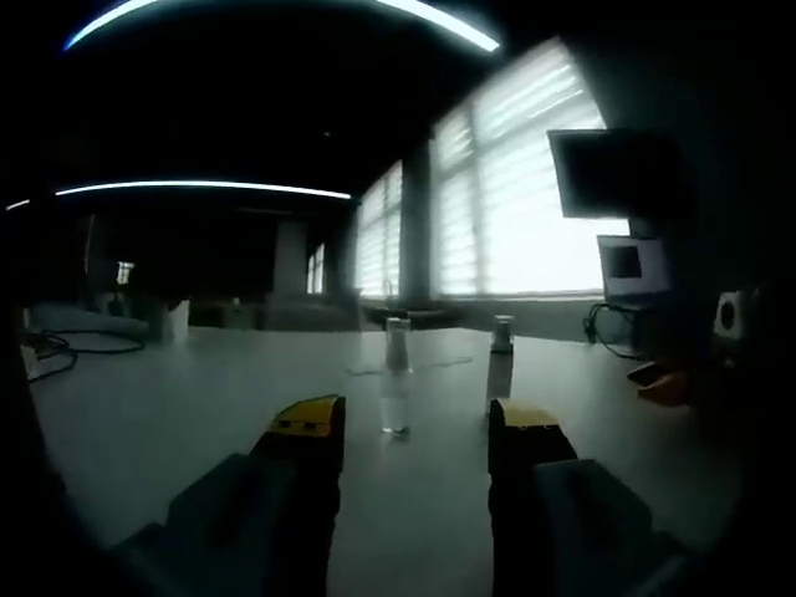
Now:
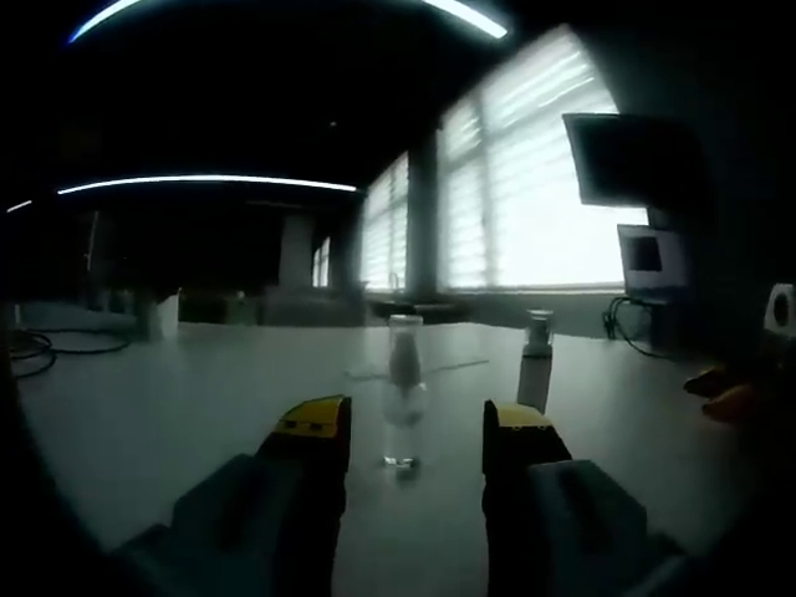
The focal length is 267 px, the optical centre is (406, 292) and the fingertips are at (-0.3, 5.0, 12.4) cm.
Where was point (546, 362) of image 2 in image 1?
[508, 357]
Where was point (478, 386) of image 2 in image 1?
[463, 382]
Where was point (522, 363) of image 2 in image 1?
[491, 359]
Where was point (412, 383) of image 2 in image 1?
[407, 371]
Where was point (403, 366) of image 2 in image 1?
[397, 359]
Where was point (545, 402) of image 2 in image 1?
[512, 390]
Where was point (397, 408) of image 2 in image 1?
[393, 398]
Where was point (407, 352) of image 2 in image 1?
[400, 347]
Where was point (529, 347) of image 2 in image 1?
[494, 345]
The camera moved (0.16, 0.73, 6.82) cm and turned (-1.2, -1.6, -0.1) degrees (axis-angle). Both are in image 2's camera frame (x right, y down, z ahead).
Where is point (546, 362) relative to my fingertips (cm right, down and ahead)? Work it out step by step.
In image 1: (508, 357)
Lens distortion: too large to triangulate
Depth by eye ≈ 20.8 cm
Right of the camera ≈ 12.5 cm
Down from the camera ≈ 6.2 cm
From the fingertips = (right, down, depth) - fingertips = (12.5, 6.2, 20.8) - (-0.3, 5.0, 12.4) = (12.8, 1.2, 8.4) cm
Would the fingertips close on that exact spot? no
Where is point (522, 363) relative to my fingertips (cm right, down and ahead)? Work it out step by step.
In image 1: (491, 359)
Lens distortion: too large to triangulate
Depth by eye ≈ 22.2 cm
Right of the camera ≈ 10.7 cm
Down from the camera ≈ 6.5 cm
From the fingertips = (right, down, depth) - fingertips = (10.7, 6.5, 22.2) - (-0.3, 5.0, 12.4) = (11.0, 1.5, 9.8) cm
Would the fingertips close on that exact spot? no
